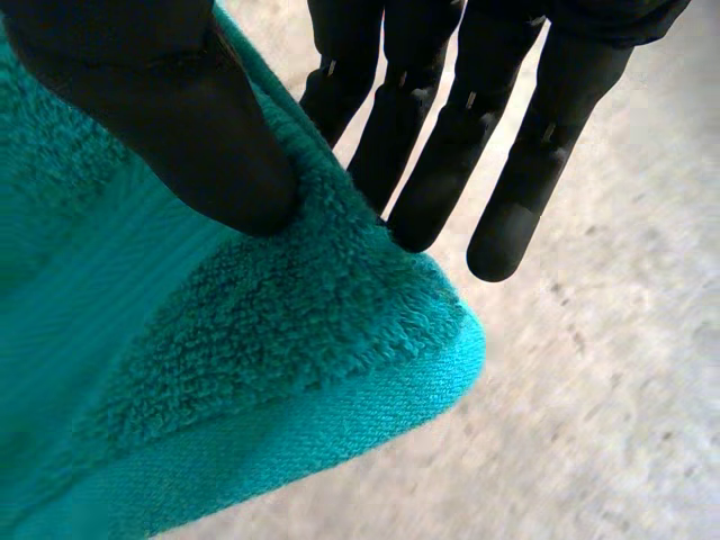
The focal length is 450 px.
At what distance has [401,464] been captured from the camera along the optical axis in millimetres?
539

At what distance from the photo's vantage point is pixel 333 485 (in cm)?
51.0

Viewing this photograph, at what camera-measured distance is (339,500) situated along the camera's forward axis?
508 millimetres

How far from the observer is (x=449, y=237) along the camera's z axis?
60.7 cm
